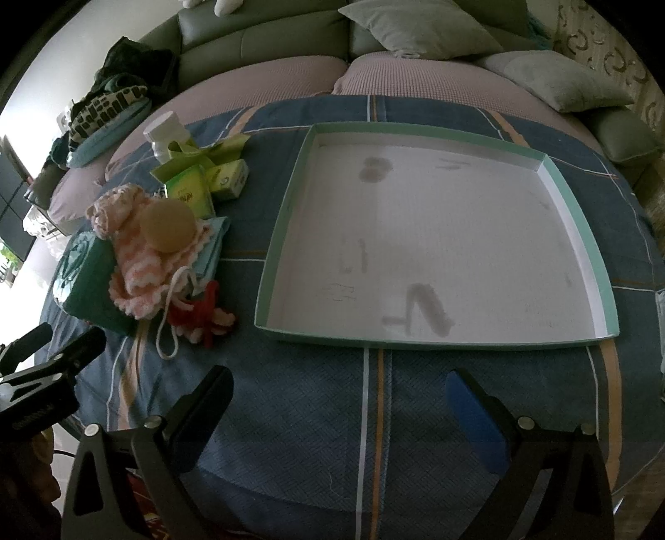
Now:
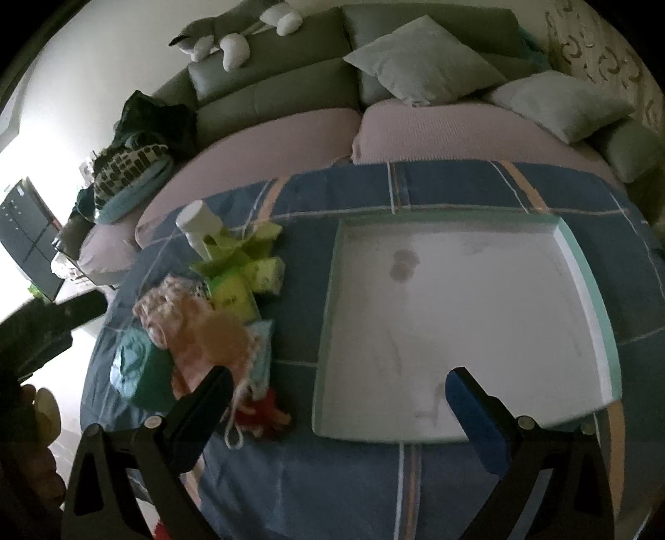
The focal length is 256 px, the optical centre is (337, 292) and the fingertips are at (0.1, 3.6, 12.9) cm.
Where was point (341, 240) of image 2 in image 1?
[310, 145]
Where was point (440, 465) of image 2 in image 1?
[412, 374]
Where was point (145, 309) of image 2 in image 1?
[96, 206]
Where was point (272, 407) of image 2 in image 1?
[212, 305]
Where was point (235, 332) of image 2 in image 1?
[183, 220]
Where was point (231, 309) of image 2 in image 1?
[184, 206]
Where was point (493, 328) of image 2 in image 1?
[472, 239]
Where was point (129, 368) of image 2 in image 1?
[70, 269]
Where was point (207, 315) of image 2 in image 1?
[156, 204]
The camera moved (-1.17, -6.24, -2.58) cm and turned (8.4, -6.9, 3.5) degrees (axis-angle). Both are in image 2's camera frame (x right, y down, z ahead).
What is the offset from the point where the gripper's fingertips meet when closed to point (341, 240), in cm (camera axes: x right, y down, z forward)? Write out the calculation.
In image 1: (310, 145)
Lens distortion: too large to triangulate
Depth by eye ≈ 30.0 cm
Right of the camera = (x − centre x) × depth ÷ focal length = (341 − 337) × 30.0 ÷ 256 = 0.5 cm
Down from the camera = (y − centre y) × depth ÷ focal length = (240 − 292) × 30.0 ÷ 256 = -6.1 cm
Offset = (right, down, depth) − fingertips = (0.5, -6.1, 30.0) − (0.1, 3.6, 12.9) = (0.4, -9.7, 17.1) cm
Between the fingers? no
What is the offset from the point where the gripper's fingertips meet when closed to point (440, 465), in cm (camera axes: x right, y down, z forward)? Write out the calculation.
In image 1: (412, 374)
Lens distortion: too large to triangulate
Depth by eye ≈ 15.8 cm
Right of the camera ≈ 8.3 cm
Down from the camera ≈ 14.0 cm
Offset = (right, down, depth) − fingertips = (8.3, 14.0, 15.8) − (0.1, 3.6, 12.9) = (8.2, 10.4, 2.9) cm
Between the fingers? no
